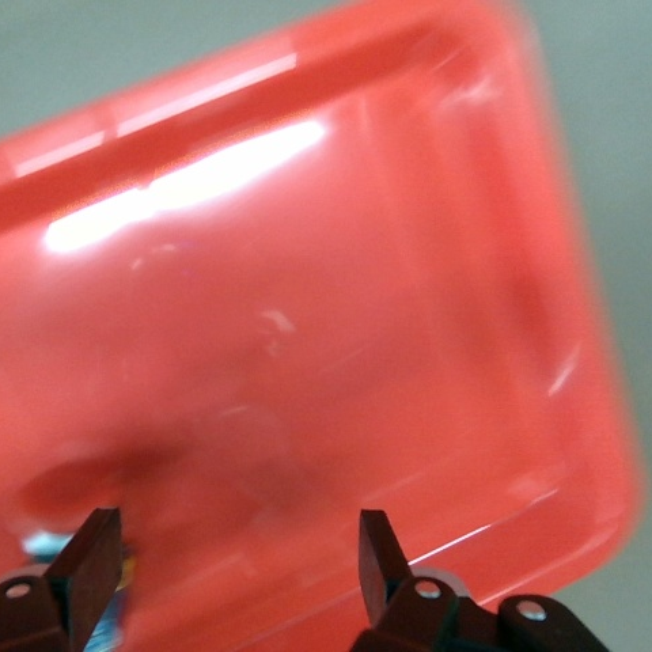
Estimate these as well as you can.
Distance, please: fingertips to the red tray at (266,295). I need it in cm. Answer in JSON.
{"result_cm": 9.7}

